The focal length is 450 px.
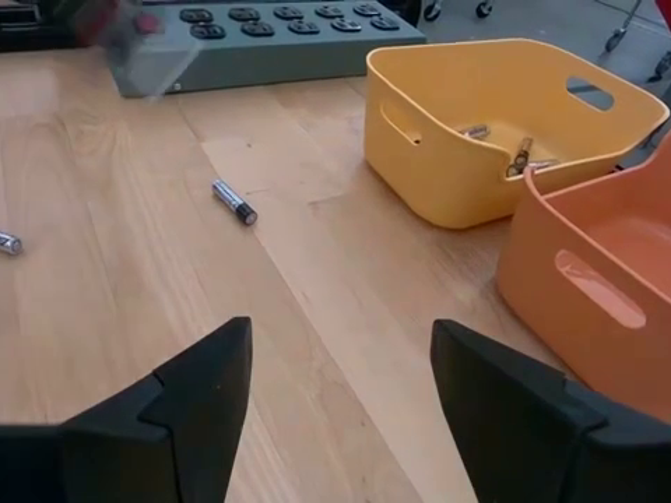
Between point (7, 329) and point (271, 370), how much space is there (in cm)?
13.3

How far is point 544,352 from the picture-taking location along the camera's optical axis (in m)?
0.260

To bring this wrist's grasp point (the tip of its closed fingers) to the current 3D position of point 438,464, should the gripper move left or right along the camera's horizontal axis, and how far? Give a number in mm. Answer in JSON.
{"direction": "right", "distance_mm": 43}

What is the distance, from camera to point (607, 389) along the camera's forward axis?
9.01 inches

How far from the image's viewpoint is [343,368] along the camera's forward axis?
232 mm

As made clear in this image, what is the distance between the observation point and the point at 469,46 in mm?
382

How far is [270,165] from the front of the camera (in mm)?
348

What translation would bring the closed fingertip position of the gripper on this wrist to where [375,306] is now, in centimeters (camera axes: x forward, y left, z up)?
(15.5, -2.0, -1.3)

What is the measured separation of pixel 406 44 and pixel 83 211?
373mm

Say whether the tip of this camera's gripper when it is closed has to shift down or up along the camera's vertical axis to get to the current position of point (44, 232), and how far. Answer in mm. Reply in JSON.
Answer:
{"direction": "up", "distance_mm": 30}

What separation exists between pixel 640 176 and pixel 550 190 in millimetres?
81

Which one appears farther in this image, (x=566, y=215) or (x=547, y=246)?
(x=566, y=215)

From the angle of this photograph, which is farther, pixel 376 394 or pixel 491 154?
pixel 491 154

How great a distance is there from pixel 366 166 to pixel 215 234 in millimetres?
142

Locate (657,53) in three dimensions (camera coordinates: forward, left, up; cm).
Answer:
(338.9, -228.3, 140.8)

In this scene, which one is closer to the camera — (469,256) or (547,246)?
(547,246)

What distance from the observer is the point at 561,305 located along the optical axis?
0.234 m

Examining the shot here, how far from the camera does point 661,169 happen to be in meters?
0.338

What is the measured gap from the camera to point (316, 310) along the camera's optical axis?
0.255m

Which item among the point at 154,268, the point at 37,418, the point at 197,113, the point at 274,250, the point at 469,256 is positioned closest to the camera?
the point at 37,418

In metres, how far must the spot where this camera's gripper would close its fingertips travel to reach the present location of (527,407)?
0.047

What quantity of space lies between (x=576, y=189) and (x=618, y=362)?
12.3 cm

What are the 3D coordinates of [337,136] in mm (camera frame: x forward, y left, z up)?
(395, -1, 100)

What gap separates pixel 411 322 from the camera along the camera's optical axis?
26.1 cm

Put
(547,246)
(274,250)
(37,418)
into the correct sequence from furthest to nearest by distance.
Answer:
(274,250), (547,246), (37,418)

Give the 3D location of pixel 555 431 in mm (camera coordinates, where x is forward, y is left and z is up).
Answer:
(65, -31, -25)

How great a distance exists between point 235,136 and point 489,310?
0.775ft
